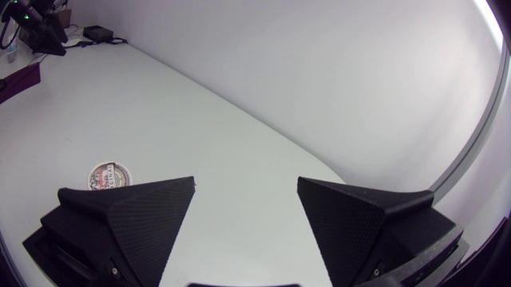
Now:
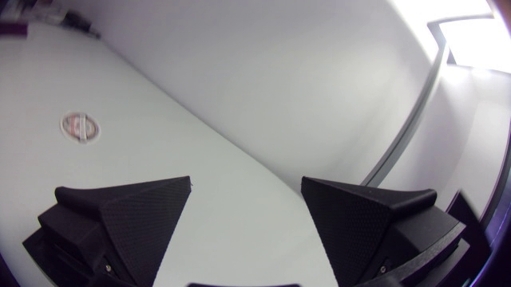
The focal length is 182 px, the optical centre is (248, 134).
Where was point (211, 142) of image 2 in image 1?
[266, 148]
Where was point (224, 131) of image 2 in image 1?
[282, 127]
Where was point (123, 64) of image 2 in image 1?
[157, 66]
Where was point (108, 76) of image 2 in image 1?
[138, 93]
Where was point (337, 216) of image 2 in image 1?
on the gripper
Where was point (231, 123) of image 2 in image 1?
[288, 119]
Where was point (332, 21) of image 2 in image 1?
out of view
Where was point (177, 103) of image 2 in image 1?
[225, 100]
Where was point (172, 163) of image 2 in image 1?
[217, 200]
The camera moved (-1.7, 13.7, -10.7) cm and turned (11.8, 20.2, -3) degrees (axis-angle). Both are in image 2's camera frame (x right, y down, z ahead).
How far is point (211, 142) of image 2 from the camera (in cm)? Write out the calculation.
Match in image 1: (266, 148)
Lens distortion: small
Without the rotation = (266, 148) rotated by (-11.8, -20.2, 3) degrees = (198, 187)
Parallax in y = 187 − 142 = 45 px
Pixels from centre = 187 − 134 = 53 px
Depth = (focal length × move down − pixels from centre × move ahead) ÷ parallax = (182 × 13.7 − 53 × (-10.7)) ÷ 45 = (2493.4 − (-567.1)) ÷ 45 = 3060.5 ÷ 45 = 68.0 cm
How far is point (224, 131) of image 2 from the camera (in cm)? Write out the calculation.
Match in image 1: (282, 127)
Lens distortion: small
Without the rotation = (282, 127) rotated by (-11.8, -20.2, 3) degrees = (216, 165)
Parallax in y = 165 − 131 = 34 px
Pixels from centre = 165 − 134 = 31 px
Depth = (focal length × move down − pixels from centre × move ahead) ÷ parallax = (182 × 13.7 − 31 × (-10.7)) ÷ 34 = (2493.4 − (-331.7)) ÷ 34 = 2825.1 ÷ 34 = 83.1 cm
